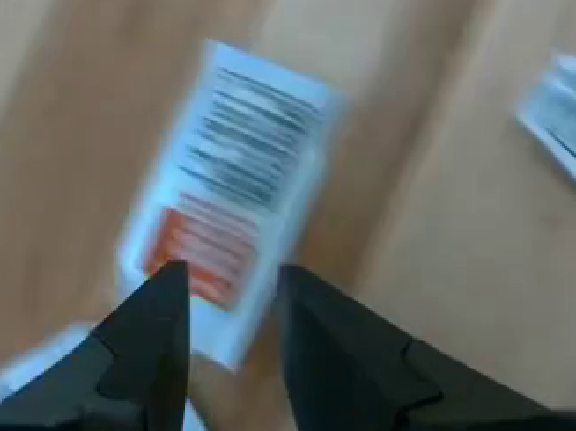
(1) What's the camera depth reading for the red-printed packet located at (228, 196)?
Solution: 122 millimetres
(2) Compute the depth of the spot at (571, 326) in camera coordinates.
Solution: 129 millimetres
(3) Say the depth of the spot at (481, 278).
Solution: 127 millimetres
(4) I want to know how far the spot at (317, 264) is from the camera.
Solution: 124 millimetres
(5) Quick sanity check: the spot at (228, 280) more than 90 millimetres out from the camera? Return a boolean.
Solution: True
